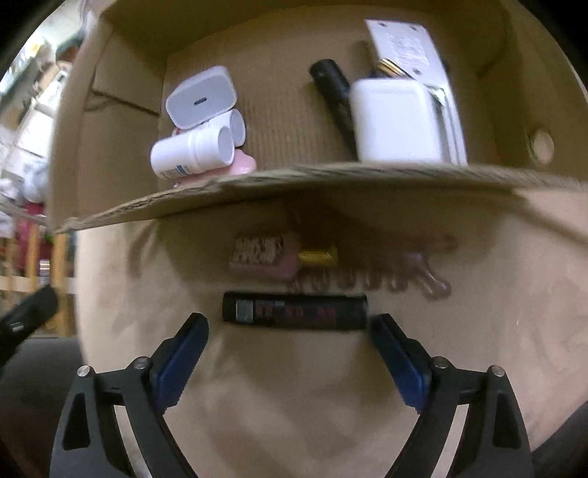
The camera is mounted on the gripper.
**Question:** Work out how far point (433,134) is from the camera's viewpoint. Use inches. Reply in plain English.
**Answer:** It's 3.3 in away.

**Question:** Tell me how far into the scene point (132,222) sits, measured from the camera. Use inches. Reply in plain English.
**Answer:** 6.7 in or so.

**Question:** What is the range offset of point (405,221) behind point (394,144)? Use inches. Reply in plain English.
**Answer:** Just about 1.2 in.

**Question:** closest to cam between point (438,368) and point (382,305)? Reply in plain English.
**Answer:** That would be point (438,368).

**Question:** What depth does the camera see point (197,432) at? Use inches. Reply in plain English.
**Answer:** 5.1 in from the camera.

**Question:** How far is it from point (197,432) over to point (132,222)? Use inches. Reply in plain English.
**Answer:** Close to 7.6 in.

